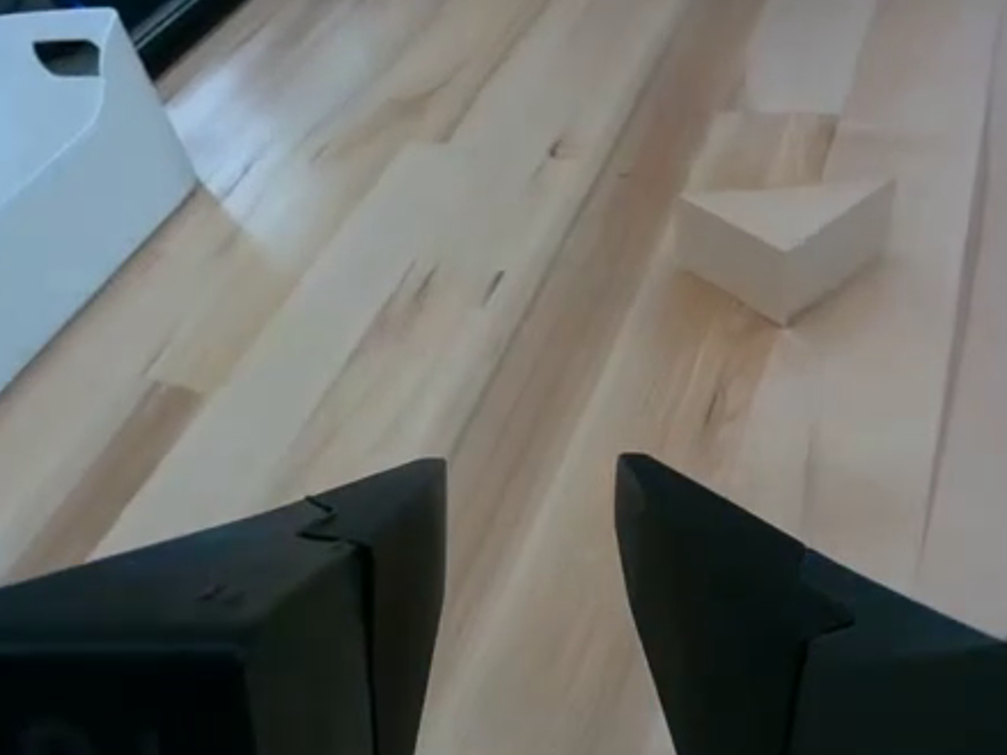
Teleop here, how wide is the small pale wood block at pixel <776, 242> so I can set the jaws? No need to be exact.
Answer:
0.04 metres
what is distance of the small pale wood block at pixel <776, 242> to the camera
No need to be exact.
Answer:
0.20 metres
